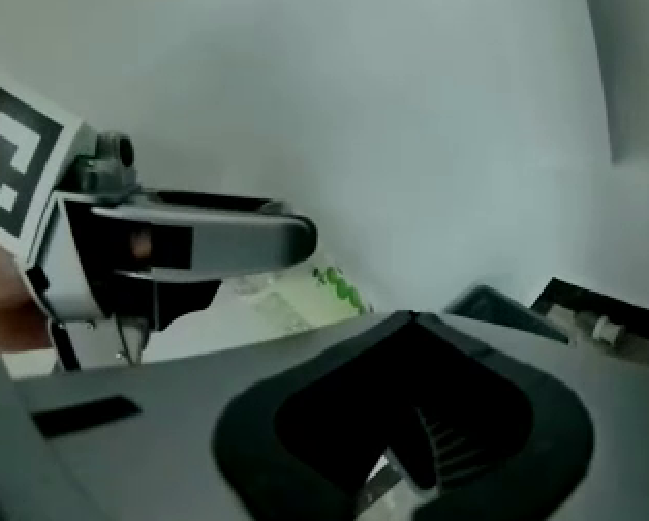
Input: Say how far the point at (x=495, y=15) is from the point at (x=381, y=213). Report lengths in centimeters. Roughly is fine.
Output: ~35 centimeters
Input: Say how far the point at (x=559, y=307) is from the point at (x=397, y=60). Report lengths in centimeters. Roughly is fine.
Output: ~64 centimeters
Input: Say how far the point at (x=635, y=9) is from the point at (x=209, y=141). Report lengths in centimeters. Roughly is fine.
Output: ~56 centimeters
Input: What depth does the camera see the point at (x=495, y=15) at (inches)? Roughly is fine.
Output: ~12 inches
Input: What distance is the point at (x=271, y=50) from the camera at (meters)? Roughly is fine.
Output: ~0.27 meters
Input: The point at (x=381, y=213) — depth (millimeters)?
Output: ~377 millimeters
